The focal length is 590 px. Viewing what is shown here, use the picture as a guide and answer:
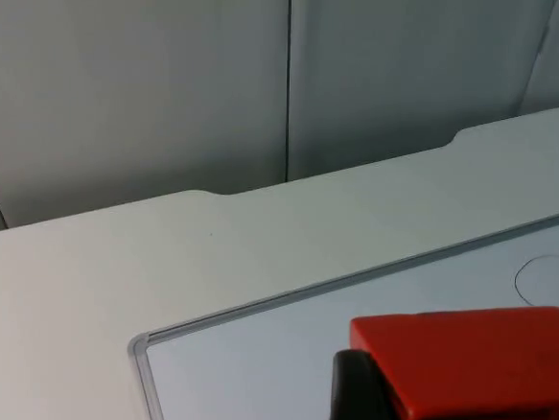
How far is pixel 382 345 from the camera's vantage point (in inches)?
4.61

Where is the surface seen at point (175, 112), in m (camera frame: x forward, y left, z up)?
(0.758, 0.133, 0.125)

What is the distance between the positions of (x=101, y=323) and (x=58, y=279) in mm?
89

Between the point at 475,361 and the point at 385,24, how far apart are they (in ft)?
2.358

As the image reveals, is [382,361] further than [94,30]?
No

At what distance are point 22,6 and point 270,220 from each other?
36.0 centimetres

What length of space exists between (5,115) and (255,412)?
1.451 ft

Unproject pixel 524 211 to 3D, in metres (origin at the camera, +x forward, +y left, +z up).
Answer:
(0.759, -0.315, -0.002)

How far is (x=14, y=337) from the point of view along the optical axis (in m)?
0.606

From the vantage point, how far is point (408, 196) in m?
0.784

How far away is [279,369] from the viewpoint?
1.872ft

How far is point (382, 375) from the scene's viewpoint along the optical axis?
108 mm

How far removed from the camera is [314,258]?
692 millimetres

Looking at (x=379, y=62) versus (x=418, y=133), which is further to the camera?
(x=418, y=133)

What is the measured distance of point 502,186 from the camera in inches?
31.43

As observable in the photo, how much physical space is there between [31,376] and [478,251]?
0.504m

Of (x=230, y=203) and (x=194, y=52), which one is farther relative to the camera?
(x=230, y=203)

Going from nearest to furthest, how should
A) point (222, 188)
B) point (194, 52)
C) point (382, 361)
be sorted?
point (382, 361), point (194, 52), point (222, 188)

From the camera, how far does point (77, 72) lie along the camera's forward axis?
26.81 inches

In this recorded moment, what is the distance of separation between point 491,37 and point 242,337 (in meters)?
0.559

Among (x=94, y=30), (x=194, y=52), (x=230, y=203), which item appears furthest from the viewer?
(x=230, y=203)

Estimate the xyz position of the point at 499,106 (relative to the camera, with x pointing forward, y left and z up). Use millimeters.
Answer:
(944, -348, 163)

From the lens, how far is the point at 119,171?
0.790 m
